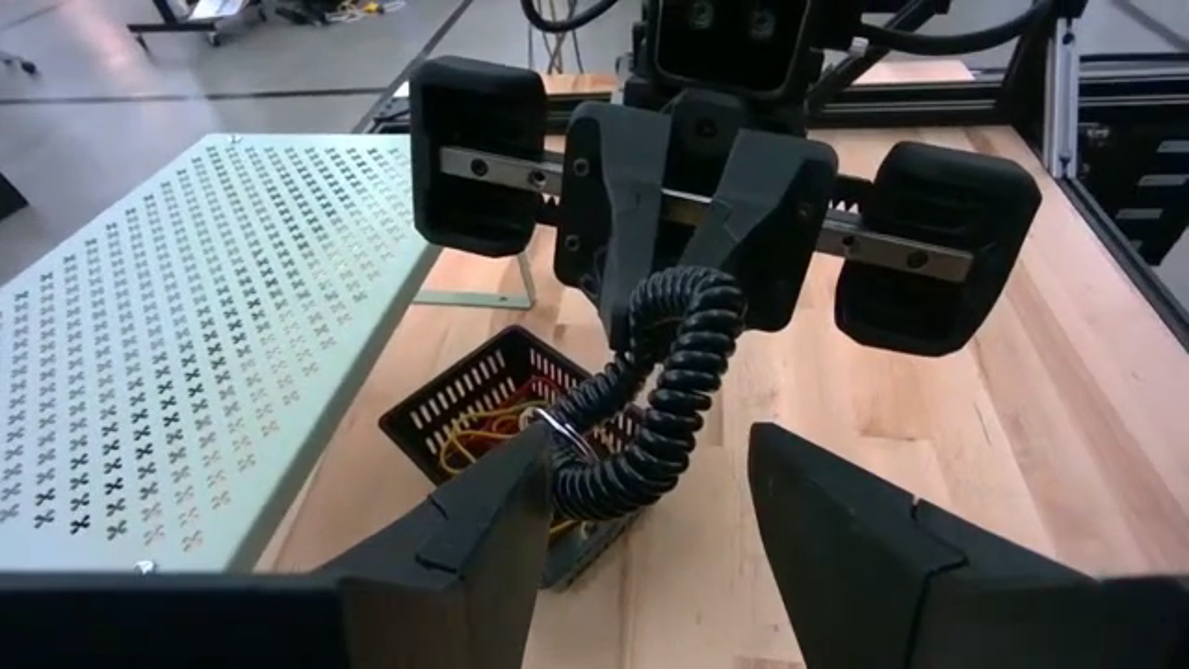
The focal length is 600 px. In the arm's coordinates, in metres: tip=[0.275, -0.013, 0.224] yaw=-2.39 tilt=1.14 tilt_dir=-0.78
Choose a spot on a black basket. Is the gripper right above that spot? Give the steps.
Black basket: at (513, 359)
Spot straight below the gripper: (655, 444)
Offset right in the image ≈ -0.091 m
Offset up in the image ≈ 0.230 m
Image right, in the arm's axes = (cos(yaw), sin(yaw)) = (cos(-2.39), sin(-2.39)) = (-0.731, -0.683)
Image up, in the arm's axes = (-sin(yaw), cos(yaw)) = (0.683, -0.731)
Move = offset right · image right + offset up · image up = -0.091 · (-0.731, -0.683) + 0.230 · (0.683, -0.731) = (0.224, -0.106) m
New position = tip + move = (0.275, -0.013) + (0.224, -0.106) = (0.499, -0.119) m
Length of the move = √(0.224² + (-0.106)²) = 0.248 m
Lined up (within 0.02 m)? 0.248 ≥ 0.02, so no
